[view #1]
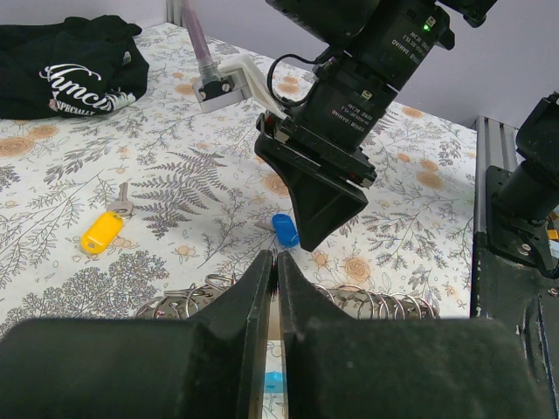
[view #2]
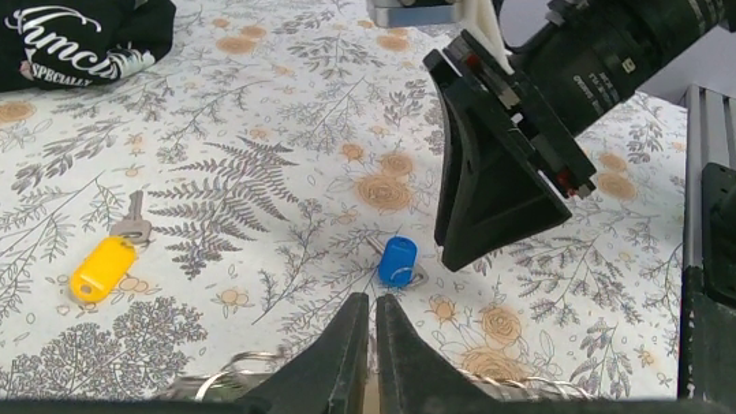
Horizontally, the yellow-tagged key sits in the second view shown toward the left.
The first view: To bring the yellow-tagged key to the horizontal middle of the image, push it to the right.
